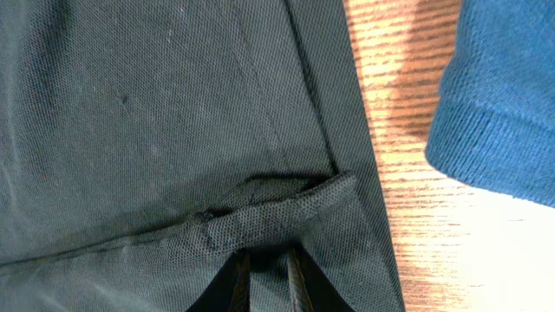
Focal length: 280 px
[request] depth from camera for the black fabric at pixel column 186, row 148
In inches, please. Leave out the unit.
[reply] 4.1
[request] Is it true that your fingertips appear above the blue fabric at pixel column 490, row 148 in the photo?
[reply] no
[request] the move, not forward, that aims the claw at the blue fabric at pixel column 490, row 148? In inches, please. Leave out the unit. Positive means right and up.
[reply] (2.1, 1.7)
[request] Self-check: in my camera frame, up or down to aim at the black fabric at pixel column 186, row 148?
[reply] up
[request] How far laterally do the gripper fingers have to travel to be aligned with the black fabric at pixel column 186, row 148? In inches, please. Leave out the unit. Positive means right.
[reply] -1.3
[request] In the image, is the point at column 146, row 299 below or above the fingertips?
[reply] below
